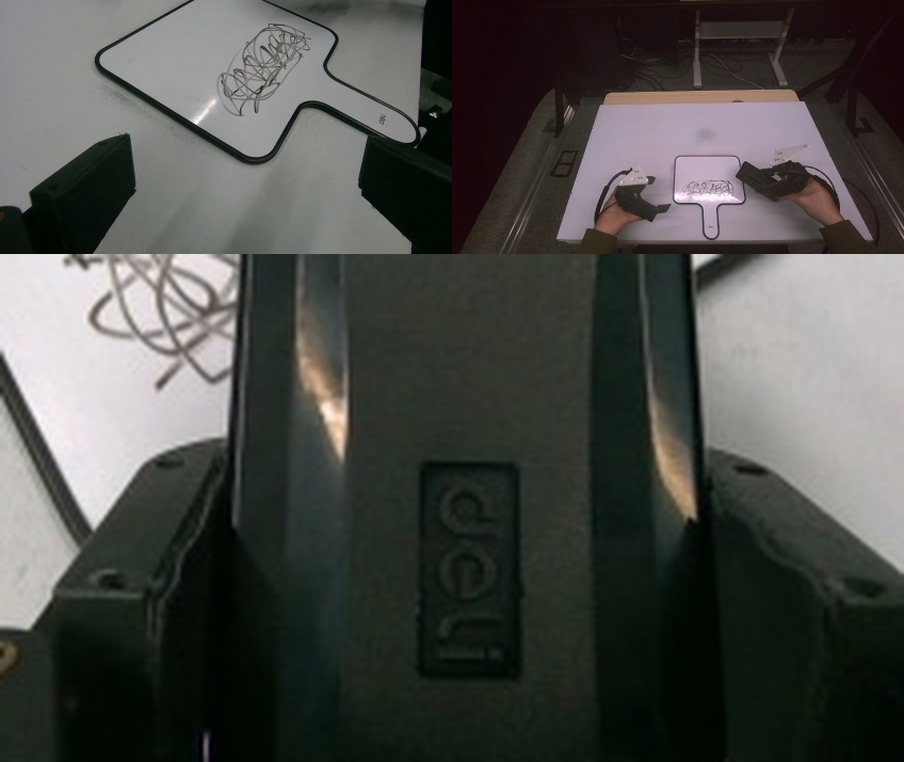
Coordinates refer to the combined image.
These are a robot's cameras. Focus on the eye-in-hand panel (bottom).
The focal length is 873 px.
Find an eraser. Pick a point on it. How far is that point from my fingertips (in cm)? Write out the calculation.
Where the fingertips would meet: pixel (426, 487), depth: about 11.2 cm
Eraser: pixel (454, 479), depth: about 7.6 cm
Forward = object depth - fingertip depth = 7.6 - 11.2 = -3.6 cm
Right of the fingertips: about -0.1 cm
Down from the fingertips: about -0.3 cm
Distance = sqrt(forward^2 + right^2 + down^2) = sqrt((-3.6)^2 + (-0.1)^2 + (-0.3)^2) = 3.6 cm
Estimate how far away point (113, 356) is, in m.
0.169
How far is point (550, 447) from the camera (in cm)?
7.6
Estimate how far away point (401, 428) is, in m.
0.076
